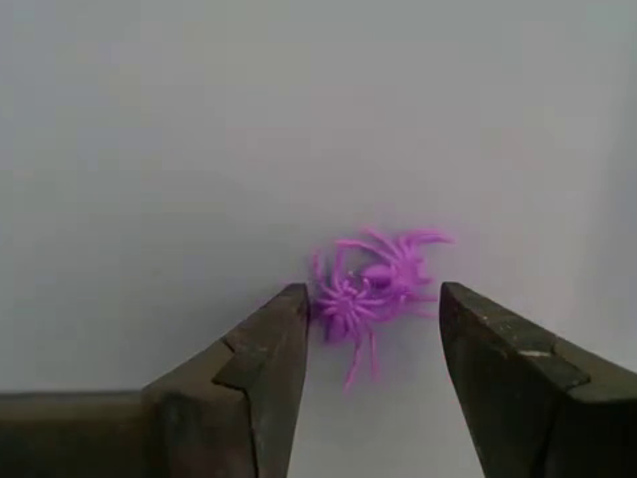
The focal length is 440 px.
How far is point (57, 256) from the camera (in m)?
0.096
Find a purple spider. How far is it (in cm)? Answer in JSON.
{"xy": [351, 306], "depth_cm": 11.5}
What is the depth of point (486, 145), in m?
0.127
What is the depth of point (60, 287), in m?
0.097
